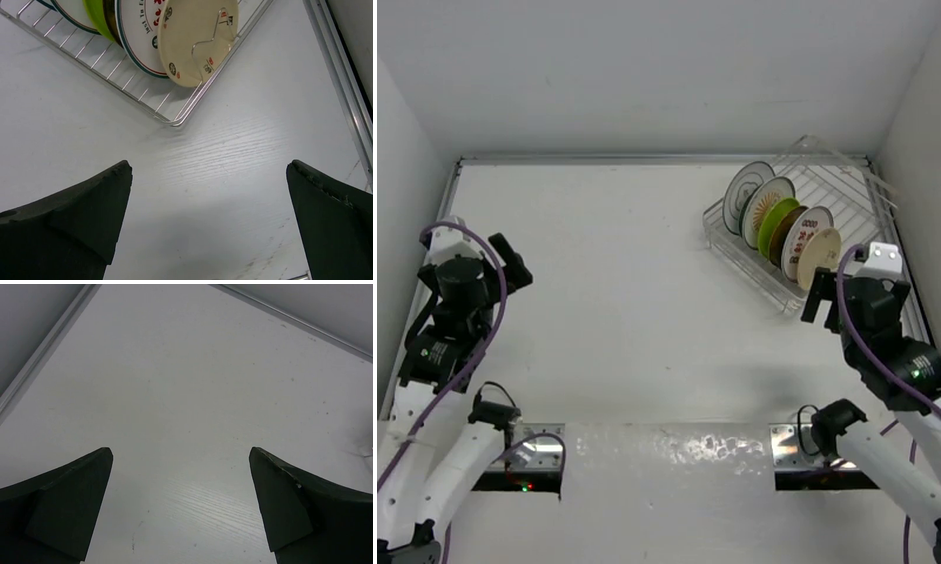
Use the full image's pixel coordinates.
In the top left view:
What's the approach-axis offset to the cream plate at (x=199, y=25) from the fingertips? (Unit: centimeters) 23.6 cm.
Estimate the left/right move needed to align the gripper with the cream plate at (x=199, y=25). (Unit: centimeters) Left 1.2 cm.
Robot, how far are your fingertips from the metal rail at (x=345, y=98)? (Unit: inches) 13.1 in.
